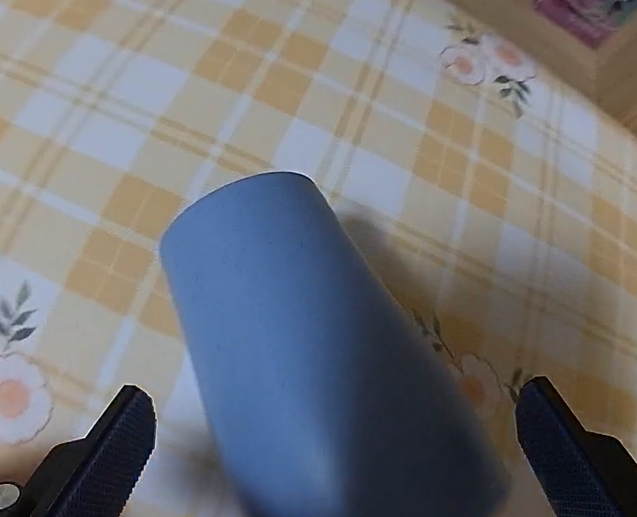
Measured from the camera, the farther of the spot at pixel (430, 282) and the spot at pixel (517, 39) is the spot at pixel (517, 39).
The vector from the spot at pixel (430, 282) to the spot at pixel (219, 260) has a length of 10.2 cm.
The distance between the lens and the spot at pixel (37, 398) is 14.3 cm.
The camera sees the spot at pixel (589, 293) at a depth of 22.3 cm.
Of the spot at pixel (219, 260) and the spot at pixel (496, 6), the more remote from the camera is the spot at pixel (496, 6).
